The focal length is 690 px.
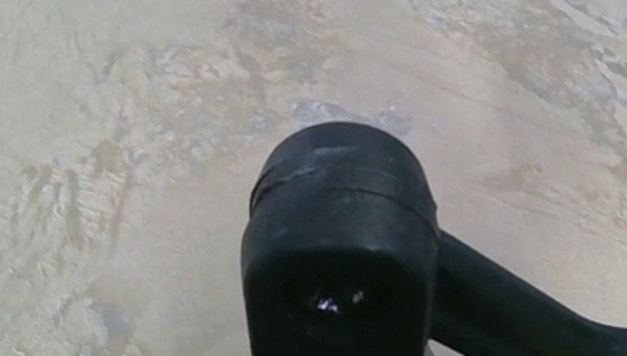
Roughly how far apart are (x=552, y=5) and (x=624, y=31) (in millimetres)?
50

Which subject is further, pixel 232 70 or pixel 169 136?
pixel 232 70

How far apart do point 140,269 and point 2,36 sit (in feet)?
0.517

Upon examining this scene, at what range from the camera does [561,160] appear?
0.329m

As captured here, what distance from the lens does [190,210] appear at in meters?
0.277

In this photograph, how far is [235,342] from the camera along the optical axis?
0.234 meters

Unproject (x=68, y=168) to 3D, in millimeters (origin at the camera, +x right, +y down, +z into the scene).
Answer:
(-95, -3, 287)

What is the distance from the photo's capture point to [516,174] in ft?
1.038

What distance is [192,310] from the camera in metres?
0.242

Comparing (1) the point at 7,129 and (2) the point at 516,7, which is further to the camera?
(2) the point at 516,7

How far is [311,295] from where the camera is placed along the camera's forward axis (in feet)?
0.249

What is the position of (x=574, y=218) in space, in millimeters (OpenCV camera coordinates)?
(118, 18, 299)

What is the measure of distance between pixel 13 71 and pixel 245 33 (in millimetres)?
111

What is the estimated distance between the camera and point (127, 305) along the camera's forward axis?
24.1 cm

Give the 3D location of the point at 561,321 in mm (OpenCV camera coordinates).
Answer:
(37, 21, 99)

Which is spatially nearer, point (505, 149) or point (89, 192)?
point (89, 192)

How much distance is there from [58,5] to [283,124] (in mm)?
137

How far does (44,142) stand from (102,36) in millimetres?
82

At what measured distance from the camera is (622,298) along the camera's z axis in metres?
0.266

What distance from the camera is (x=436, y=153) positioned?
32.0cm

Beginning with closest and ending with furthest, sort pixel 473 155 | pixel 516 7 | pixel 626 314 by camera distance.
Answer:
1. pixel 626 314
2. pixel 473 155
3. pixel 516 7

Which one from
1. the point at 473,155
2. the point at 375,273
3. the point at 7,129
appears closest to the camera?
the point at 375,273
